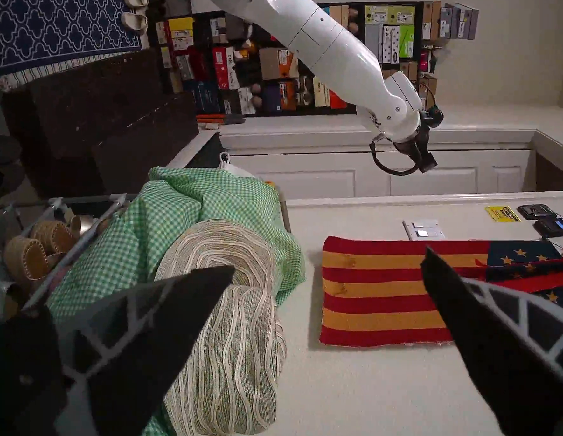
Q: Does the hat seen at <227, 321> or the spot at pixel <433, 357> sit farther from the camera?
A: The spot at pixel <433, 357> is the farther one.
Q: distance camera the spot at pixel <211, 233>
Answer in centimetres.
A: Its depth is about 41.9 cm.
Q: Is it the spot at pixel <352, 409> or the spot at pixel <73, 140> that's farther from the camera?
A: The spot at pixel <73, 140> sits farther back.
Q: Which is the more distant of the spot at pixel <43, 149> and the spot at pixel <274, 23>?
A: The spot at pixel <43, 149>.
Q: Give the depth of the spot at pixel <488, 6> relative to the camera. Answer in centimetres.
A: Somewhere near 174.9 cm.
